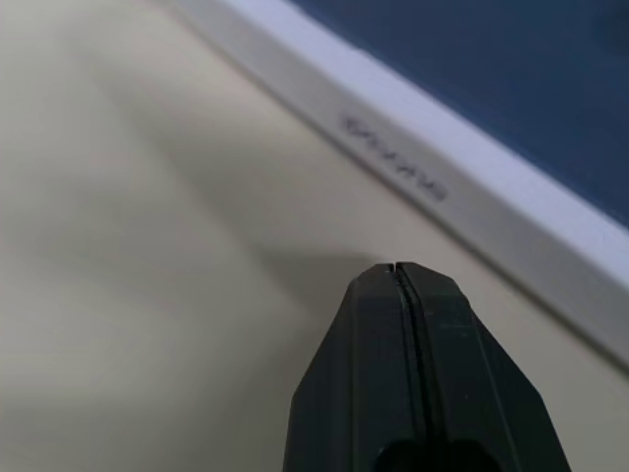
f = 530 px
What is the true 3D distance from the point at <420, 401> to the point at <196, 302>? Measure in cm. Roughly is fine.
6cm

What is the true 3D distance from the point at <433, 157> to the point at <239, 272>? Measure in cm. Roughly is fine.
5cm

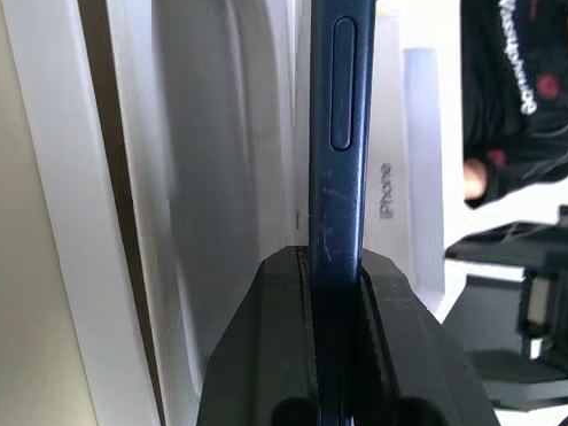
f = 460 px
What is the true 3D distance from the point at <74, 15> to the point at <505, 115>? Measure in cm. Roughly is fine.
100cm

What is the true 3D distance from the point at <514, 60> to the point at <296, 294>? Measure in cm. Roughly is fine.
100cm

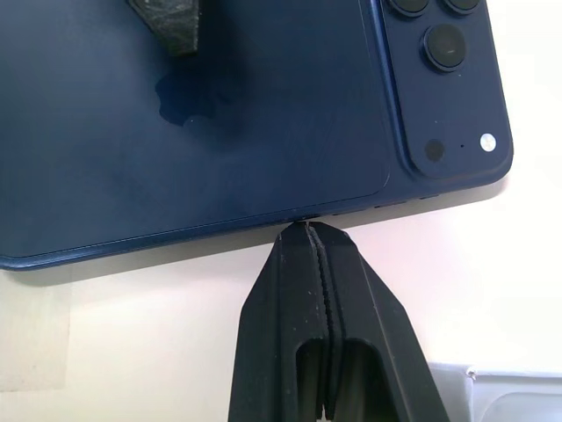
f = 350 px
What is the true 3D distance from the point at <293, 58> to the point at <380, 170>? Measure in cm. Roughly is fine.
4cm

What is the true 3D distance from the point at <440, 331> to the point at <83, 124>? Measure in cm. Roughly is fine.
12cm

